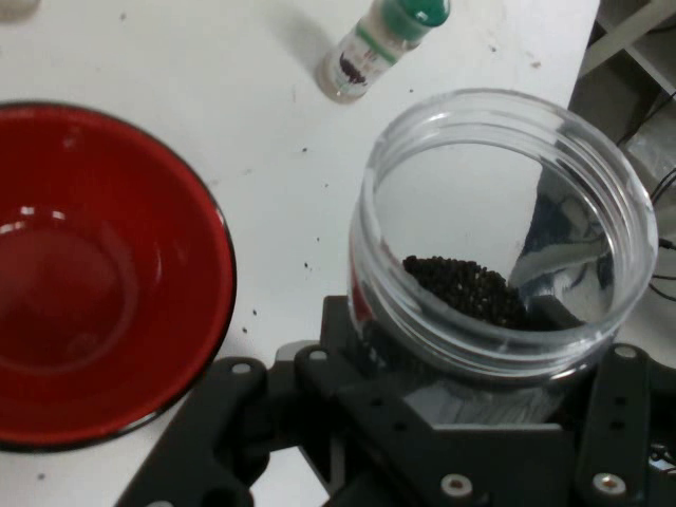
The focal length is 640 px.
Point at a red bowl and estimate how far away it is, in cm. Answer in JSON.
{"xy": [118, 256], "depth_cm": 33.7}
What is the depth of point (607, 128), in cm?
148.3
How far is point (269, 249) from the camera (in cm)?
39.2
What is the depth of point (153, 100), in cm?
38.3
